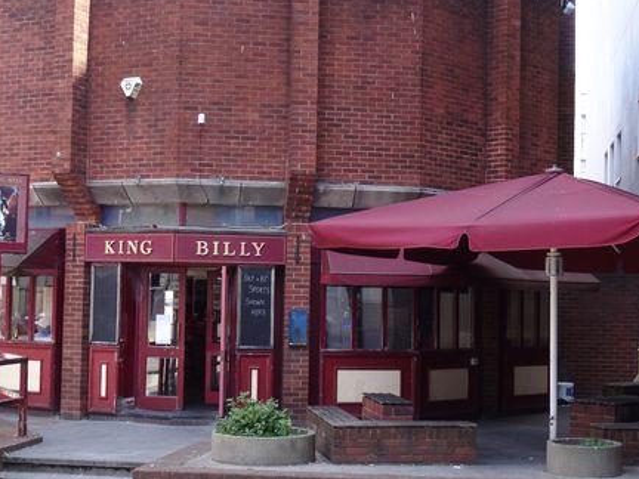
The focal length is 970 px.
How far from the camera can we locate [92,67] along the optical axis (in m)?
14.1

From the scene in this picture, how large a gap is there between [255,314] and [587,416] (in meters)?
5.11

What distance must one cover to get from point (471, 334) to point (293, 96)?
4.50 meters

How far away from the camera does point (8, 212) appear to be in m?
12.0

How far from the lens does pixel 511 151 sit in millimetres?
14628

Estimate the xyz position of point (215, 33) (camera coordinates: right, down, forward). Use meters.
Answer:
(-1.45, -2.87, 13.57)

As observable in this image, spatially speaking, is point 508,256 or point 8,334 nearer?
point 508,256

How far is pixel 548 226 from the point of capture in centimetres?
845

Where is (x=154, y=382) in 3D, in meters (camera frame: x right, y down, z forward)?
(-2.36, 2.05, 13.93)

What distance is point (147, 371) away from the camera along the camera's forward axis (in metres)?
13.9

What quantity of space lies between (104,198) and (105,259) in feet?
3.01

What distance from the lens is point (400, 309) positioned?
13924 mm

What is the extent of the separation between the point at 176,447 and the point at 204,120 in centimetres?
458

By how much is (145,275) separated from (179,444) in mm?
3154

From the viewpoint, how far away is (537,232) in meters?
8.49

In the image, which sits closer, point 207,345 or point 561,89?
point 207,345

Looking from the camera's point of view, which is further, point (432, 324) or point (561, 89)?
point (561, 89)

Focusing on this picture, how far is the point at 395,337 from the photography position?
45.4 ft

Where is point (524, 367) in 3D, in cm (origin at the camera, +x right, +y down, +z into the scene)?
(326, 204, 1546)

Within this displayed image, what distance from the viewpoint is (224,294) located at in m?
13.4

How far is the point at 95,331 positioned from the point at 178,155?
2.76 metres
